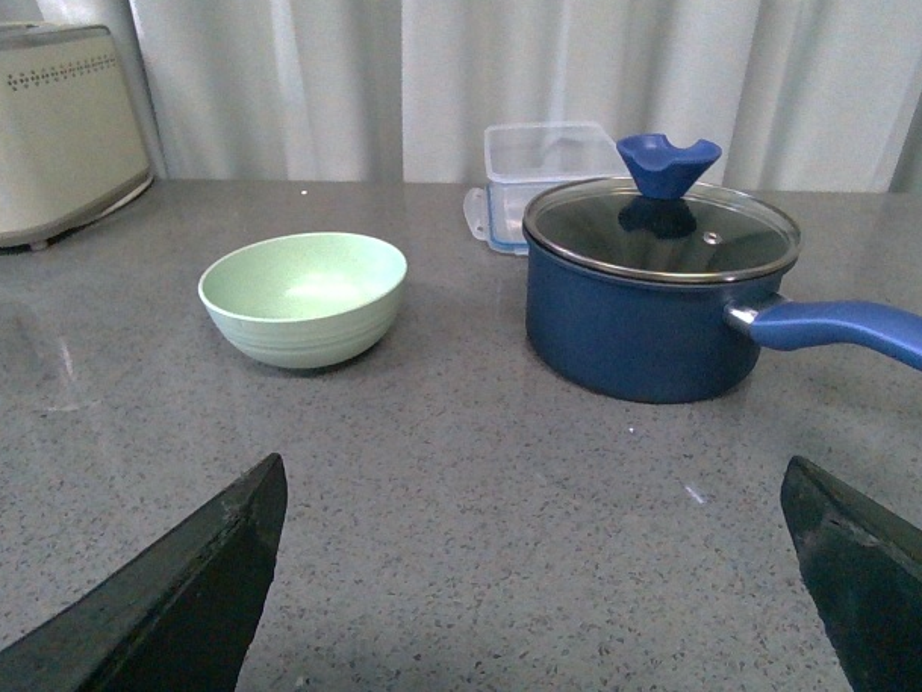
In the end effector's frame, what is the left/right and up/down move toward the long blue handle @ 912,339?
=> Right 179 mm, down 59 mm
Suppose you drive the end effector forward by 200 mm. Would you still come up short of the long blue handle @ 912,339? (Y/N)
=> N
